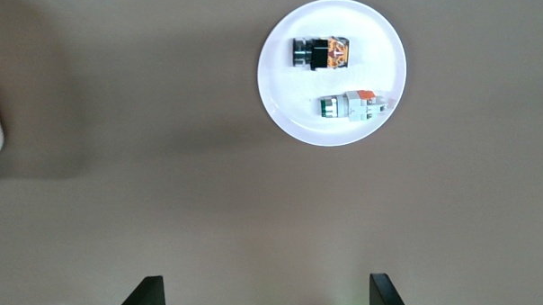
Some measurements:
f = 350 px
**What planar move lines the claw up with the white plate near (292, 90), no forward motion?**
right: 0.7 in, up: 4.3 in

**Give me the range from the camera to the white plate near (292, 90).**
17.9 in

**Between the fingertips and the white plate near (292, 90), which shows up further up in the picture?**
the white plate near (292, 90)

